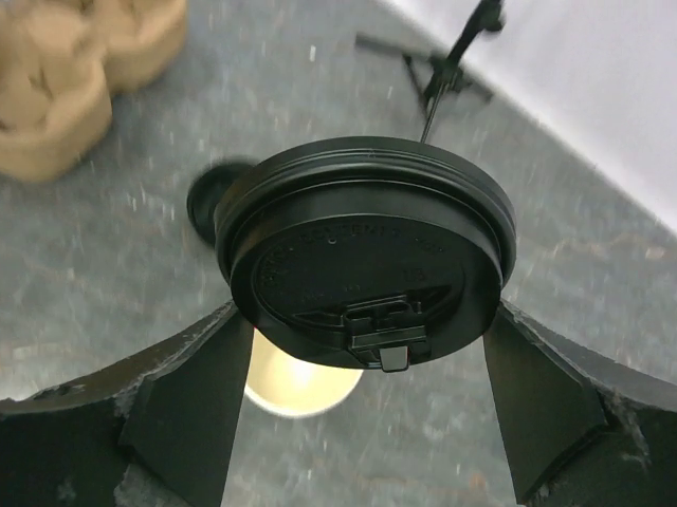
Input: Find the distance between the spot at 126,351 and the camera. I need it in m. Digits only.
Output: 0.360
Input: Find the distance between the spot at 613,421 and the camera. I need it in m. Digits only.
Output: 0.065
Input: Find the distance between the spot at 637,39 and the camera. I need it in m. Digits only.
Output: 0.482
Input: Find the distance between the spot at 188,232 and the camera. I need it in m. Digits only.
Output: 0.407
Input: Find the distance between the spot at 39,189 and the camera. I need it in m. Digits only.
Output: 0.386
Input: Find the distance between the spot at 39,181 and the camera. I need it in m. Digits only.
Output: 0.389
